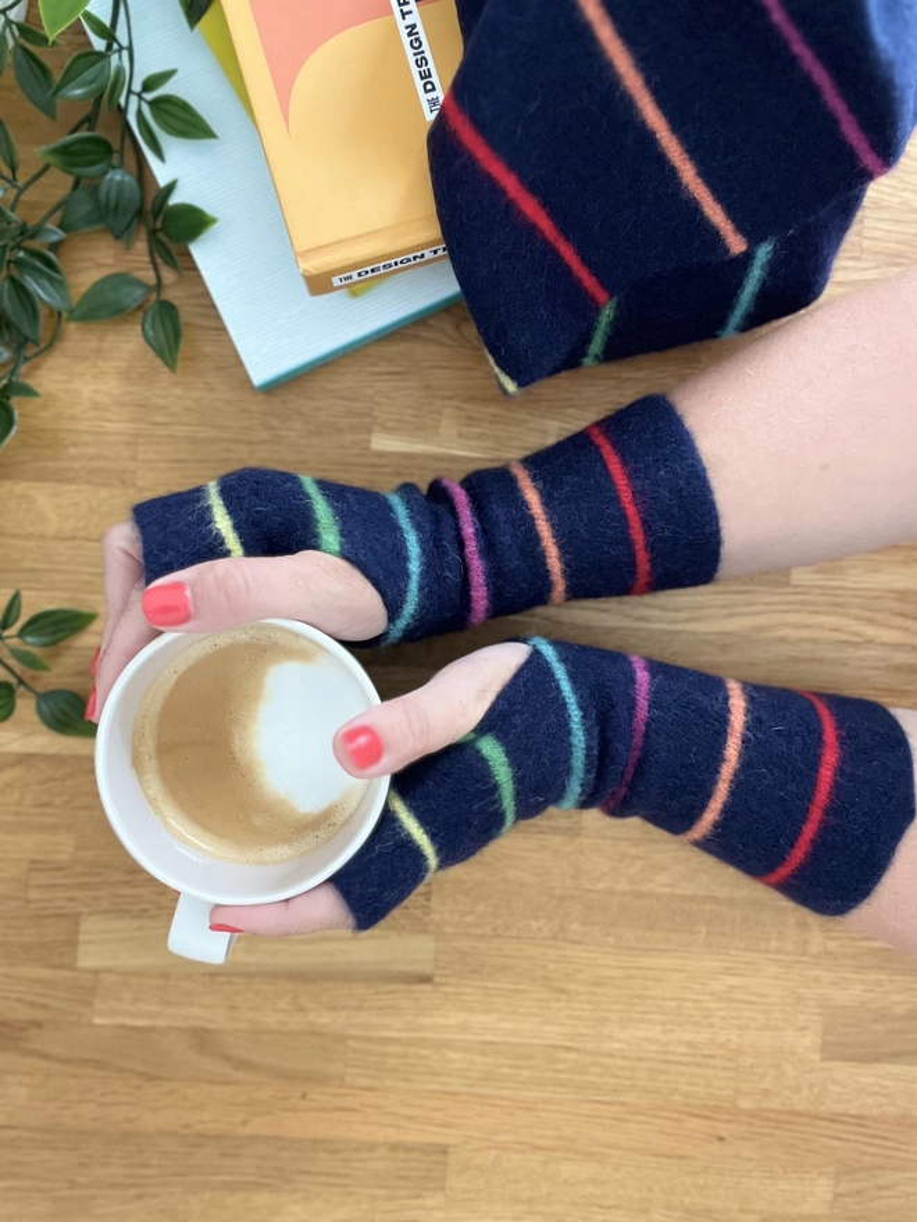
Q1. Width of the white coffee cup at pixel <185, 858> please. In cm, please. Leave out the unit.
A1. 8.5

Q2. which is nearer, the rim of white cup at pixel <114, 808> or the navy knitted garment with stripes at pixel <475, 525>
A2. rim of white cup

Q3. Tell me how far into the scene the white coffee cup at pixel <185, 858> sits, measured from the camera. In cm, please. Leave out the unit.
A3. 40.7

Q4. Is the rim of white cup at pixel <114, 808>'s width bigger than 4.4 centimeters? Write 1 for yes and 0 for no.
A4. 1

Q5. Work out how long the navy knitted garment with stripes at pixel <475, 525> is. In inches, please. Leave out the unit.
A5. 7.5

